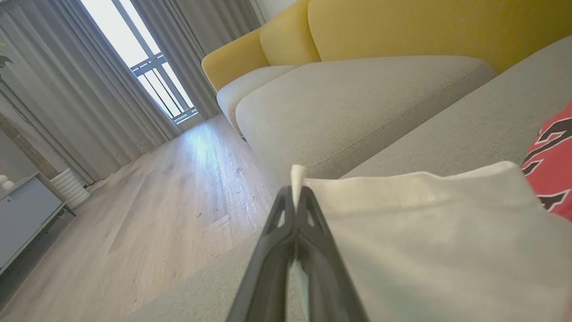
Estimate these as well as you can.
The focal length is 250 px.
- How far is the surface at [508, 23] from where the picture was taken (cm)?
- 54.3 cm
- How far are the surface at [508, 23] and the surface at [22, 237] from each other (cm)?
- 277.9 cm
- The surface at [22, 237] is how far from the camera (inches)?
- 68.3 in
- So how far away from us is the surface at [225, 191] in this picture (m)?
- 1.392 m
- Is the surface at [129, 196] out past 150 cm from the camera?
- yes
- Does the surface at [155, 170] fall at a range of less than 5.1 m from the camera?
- yes
